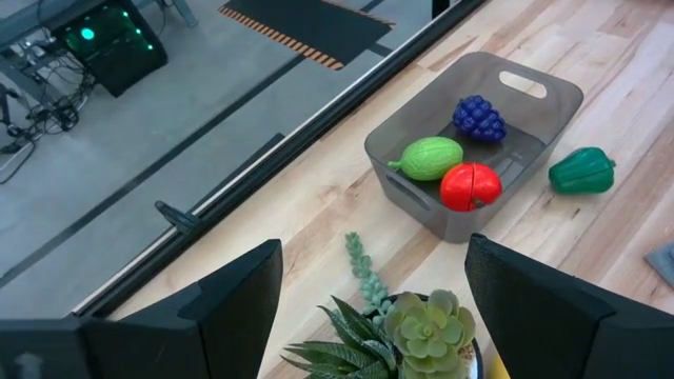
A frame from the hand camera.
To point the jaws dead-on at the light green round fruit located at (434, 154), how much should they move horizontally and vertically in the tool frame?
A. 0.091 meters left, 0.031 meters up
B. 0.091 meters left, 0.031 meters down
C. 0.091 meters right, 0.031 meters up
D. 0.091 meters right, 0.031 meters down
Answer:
D
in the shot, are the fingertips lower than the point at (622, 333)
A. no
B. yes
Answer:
A
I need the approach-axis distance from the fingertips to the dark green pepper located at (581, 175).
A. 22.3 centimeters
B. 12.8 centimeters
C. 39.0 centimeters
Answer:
A
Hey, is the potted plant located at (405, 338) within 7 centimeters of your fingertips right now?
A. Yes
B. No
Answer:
B
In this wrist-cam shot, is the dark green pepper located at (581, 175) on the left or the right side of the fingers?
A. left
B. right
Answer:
B
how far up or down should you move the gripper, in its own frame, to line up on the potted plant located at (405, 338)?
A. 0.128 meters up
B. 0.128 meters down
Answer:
B
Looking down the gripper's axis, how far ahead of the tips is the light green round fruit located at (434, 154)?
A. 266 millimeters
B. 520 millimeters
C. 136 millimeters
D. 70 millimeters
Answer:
A
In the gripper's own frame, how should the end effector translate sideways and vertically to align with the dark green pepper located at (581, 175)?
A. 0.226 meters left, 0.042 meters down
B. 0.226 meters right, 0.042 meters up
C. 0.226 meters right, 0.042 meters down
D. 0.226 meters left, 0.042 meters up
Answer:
C
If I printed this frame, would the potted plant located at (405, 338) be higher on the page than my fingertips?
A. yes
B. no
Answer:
B
